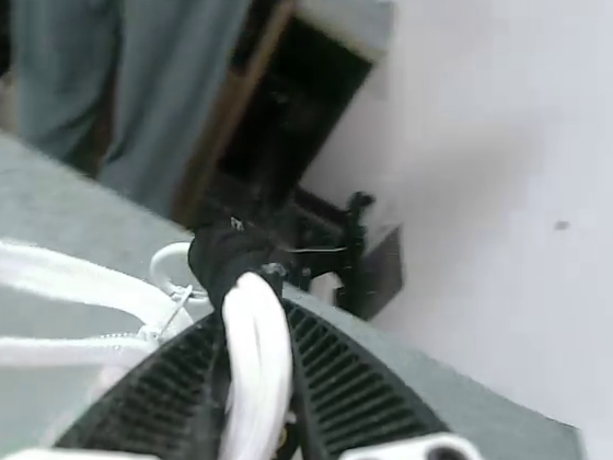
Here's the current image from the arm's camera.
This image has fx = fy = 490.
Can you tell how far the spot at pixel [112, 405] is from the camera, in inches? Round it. Roughly 3 inches
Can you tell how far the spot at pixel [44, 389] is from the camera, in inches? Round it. Roughly 15 inches
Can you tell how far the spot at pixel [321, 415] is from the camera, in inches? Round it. Roughly 4 inches
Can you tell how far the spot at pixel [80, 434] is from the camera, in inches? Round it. Roughly 3 inches
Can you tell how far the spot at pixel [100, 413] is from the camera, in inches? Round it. Roughly 3 inches
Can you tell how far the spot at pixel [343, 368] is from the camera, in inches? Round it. Roughly 4 inches
